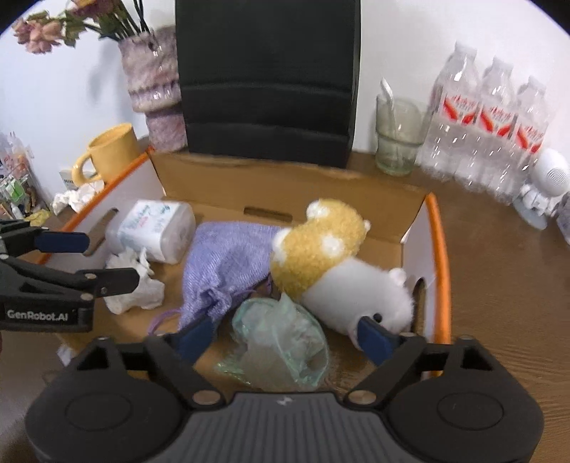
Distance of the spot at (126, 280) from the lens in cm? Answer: 16.0 centimetres
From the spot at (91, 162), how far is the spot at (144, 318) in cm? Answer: 38.1 centimetres
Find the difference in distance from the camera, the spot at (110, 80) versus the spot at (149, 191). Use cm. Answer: 14.9 centimetres
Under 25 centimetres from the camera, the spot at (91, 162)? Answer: no
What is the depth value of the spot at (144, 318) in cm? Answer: 21.4 centimetres
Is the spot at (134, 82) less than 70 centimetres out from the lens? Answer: yes
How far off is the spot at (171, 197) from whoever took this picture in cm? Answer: 33.5 centimetres
